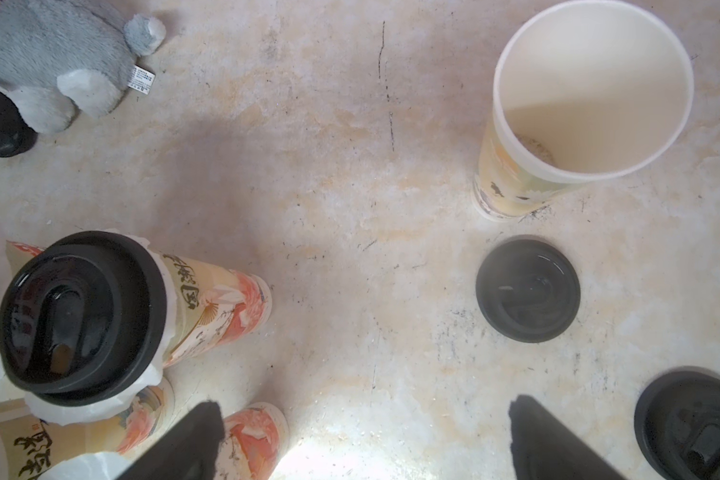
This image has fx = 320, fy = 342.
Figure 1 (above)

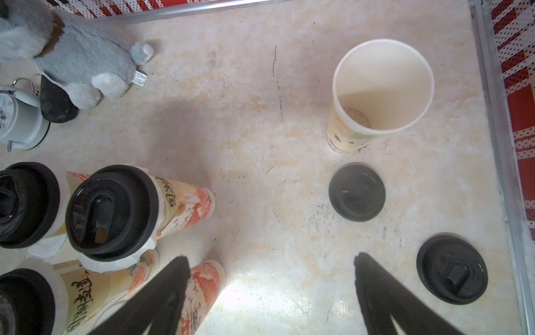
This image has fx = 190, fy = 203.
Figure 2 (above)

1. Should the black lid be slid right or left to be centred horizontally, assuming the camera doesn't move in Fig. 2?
Right
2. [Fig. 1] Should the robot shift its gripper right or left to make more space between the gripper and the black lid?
Right
